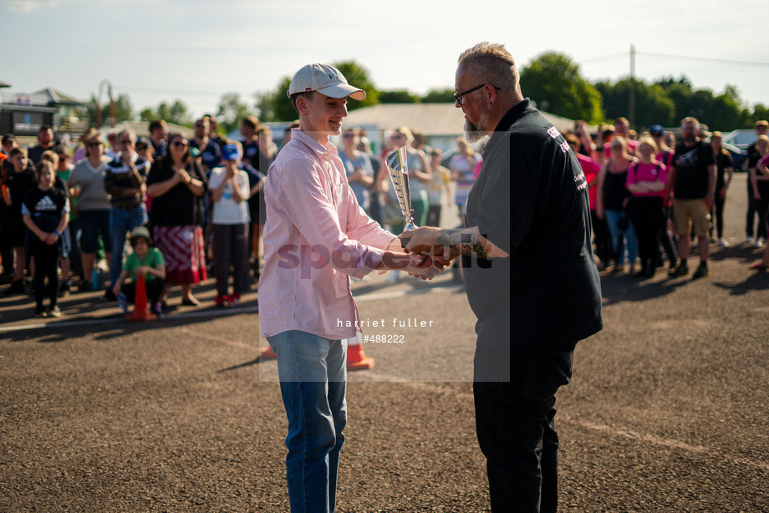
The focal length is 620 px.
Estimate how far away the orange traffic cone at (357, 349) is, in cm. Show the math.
Endpoints: (359, 332), (359, 370)
Actual span ≈ 38.8 cm
Apparent span = 370 − 332 = 38 px
Depth = focal length × actual span / apparent span = 620 × 38.8 / 38 = 633.1 cm
